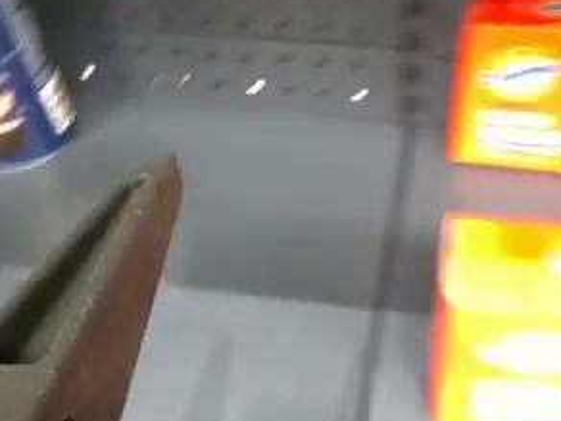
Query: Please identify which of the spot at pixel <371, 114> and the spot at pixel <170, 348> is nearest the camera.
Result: the spot at pixel <170, 348>
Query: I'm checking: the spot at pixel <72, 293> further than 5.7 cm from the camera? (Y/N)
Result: Y
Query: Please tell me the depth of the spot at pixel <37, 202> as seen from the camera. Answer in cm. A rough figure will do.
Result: about 42 cm
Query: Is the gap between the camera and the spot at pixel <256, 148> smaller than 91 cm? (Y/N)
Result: Y
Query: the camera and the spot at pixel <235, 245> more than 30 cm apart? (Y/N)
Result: Y
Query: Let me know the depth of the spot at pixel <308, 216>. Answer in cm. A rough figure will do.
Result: about 38 cm
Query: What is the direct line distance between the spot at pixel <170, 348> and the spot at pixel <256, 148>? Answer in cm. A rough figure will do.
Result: about 15 cm
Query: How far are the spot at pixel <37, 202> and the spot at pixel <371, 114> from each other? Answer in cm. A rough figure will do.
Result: about 22 cm
